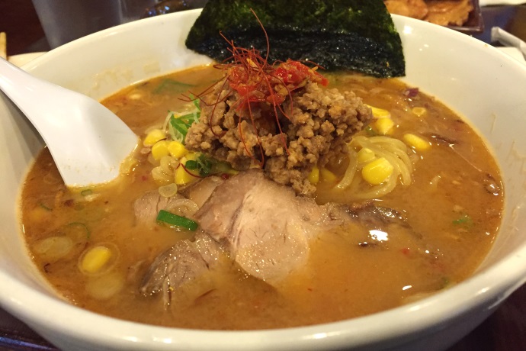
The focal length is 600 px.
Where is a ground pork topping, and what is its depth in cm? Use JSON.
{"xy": [278, 130], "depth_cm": 23.0}
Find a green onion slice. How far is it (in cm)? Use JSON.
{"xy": [176, 220], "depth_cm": 22.6}
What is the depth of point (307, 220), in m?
0.221
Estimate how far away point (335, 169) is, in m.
0.251
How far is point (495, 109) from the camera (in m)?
0.256
